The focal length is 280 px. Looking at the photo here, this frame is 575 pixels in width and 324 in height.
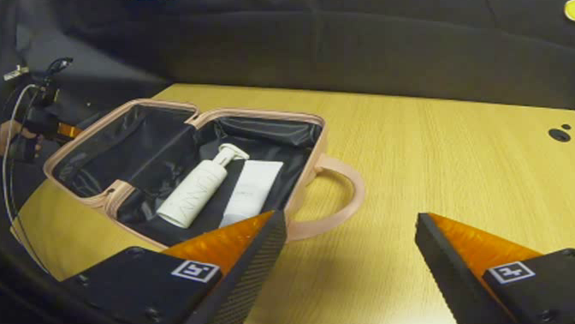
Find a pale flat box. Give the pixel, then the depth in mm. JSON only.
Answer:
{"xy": [251, 189], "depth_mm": 363}

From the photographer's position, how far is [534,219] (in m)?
0.248

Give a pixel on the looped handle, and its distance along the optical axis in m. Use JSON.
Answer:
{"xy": [344, 188], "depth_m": 0.356}

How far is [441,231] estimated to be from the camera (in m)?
0.116

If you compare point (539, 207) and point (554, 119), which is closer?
point (539, 207)

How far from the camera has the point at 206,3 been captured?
1.384 ft

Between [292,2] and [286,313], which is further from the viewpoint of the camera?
[292,2]

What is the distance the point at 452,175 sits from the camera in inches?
13.47

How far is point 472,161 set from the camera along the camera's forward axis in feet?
1.163

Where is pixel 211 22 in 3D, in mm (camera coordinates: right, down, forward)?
(-168, -302, 459)

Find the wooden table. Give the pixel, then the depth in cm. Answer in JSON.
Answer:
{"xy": [465, 162], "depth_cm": 35.5}

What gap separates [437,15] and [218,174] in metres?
0.464

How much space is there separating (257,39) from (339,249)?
44.0 centimetres

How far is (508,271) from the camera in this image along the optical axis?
0.212 feet

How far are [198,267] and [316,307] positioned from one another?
0.199 meters

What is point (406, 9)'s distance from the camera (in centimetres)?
35.2

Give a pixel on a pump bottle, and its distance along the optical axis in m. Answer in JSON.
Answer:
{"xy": [197, 192], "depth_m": 0.348}

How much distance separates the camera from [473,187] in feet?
1.040

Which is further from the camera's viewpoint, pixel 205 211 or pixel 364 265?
pixel 205 211

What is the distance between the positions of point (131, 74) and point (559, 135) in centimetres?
107.4

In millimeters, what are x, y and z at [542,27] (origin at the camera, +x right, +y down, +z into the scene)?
(478, -276, 272)
